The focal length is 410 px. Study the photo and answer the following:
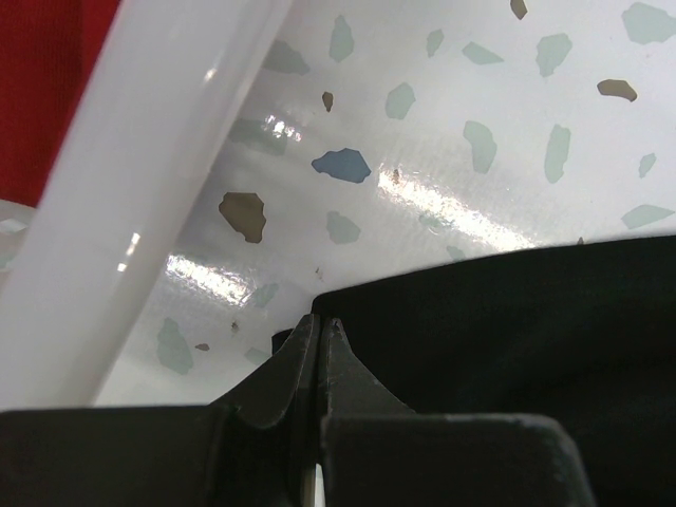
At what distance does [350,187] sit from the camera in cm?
14.4

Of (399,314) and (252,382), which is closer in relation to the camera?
(252,382)

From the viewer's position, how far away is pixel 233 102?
136 mm

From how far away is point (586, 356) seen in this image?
0.157 meters

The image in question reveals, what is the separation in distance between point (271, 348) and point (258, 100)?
8.9cm

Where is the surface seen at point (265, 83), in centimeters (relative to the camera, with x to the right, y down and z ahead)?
(-2.6, -5.8, 13.7)

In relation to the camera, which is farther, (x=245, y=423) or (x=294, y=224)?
(x=294, y=224)

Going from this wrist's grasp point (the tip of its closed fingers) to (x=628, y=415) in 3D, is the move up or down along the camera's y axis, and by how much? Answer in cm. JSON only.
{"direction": "down", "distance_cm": 3.7}

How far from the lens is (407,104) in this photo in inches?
5.47

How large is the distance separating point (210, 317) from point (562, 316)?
132mm

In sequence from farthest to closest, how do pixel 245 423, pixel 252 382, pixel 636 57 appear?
pixel 636 57 > pixel 252 382 > pixel 245 423

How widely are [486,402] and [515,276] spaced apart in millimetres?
51

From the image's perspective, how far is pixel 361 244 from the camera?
14.9 cm

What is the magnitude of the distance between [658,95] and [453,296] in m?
0.098

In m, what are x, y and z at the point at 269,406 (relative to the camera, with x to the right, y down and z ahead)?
(-0.013, 0.027, 0.073)

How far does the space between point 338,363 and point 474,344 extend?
0.249 ft

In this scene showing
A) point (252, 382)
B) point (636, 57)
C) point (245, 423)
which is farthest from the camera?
point (636, 57)

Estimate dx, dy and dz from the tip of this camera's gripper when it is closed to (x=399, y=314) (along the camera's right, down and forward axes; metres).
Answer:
(0.029, -0.003, 0.006)

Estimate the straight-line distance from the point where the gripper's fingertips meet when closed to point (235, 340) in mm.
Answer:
35

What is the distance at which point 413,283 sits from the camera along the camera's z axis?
152 millimetres

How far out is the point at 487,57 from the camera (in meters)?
0.136

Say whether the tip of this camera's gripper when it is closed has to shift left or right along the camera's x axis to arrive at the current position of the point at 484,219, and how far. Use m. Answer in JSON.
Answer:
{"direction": "right", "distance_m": 0.058}

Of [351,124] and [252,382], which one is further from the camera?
[351,124]

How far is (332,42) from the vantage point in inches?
5.29

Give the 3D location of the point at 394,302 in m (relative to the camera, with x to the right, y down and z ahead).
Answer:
(0.018, 0.017, 0.153)

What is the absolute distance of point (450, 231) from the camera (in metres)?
0.148

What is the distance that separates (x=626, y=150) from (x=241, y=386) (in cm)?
14.9
